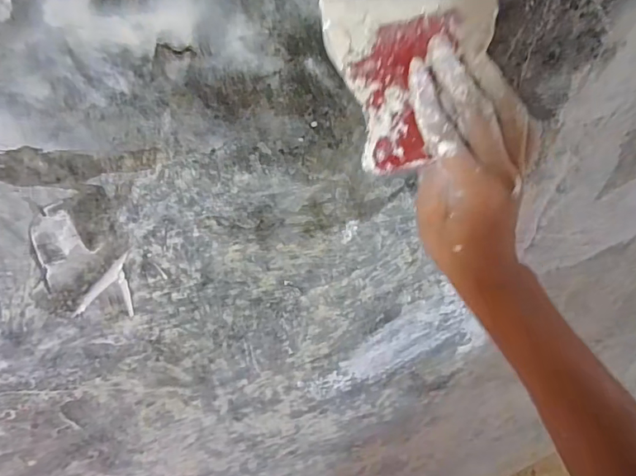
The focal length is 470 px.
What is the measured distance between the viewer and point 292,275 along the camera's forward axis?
414 mm

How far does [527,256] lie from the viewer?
0.55m

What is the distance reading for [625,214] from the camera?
59.6 cm

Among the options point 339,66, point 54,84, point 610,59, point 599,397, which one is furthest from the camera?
point 610,59

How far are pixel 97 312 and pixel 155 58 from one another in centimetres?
20.1

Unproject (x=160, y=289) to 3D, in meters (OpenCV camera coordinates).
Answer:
(-0.118, 0.038, 0.365)

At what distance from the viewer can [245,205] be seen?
13.33 inches

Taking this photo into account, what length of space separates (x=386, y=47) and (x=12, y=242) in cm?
25.4

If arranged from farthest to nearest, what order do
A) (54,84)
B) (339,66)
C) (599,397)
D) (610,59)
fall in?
(610,59), (599,397), (339,66), (54,84)

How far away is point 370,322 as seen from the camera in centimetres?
52.4

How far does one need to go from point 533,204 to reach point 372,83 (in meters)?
0.29

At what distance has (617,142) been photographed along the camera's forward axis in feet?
1.53

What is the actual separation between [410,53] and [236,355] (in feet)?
1.06

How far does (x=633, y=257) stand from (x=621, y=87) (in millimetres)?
391

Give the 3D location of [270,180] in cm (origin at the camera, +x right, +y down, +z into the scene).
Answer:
(-3.3, -4.2, 33.0)

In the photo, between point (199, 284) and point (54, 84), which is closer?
point (54, 84)

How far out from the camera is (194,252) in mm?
353

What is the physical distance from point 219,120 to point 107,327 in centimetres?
19.2

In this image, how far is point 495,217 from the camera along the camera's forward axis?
292mm

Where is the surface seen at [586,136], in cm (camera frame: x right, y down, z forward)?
(26.3, -10.0, 43.6)

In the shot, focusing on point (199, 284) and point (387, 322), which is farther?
point (387, 322)

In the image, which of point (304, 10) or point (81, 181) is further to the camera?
point (81, 181)

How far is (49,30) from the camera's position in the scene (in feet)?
0.71
